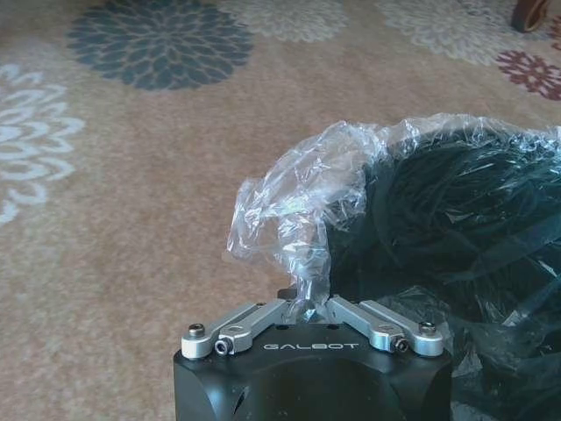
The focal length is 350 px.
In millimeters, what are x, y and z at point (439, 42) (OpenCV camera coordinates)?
(420, -460, 913)

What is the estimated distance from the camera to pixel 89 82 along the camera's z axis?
62.1cm

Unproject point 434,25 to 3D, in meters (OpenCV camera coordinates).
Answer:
(0.430, -0.534, 0.967)

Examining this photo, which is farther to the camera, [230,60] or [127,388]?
[230,60]

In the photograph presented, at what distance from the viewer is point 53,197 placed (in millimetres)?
478

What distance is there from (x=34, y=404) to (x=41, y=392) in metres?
0.01

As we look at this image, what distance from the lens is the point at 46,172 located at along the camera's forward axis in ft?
1.64

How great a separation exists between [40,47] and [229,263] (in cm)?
57.9

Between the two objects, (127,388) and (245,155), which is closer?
(127,388)

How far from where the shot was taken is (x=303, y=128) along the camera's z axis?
638 mm

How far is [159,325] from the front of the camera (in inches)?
15.95

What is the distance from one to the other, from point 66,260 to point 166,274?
0.12m

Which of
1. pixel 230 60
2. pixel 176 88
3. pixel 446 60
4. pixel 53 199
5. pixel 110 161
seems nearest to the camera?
pixel 53 199

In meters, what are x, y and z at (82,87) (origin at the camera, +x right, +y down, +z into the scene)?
(-0.355, -0.228, 0.611)

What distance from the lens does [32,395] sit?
0.35 m

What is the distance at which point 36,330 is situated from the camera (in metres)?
0.38

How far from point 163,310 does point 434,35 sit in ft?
3.18

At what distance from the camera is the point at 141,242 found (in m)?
0.46

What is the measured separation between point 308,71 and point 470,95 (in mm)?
383

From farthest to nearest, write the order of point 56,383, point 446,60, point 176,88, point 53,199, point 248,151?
point 446,60
point 176,88
point 248,151
point 53,199
point 56,383

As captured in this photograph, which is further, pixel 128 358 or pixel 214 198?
pixel 214 198

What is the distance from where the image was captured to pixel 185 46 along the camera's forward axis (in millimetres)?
728

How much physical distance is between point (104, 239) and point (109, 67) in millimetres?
384
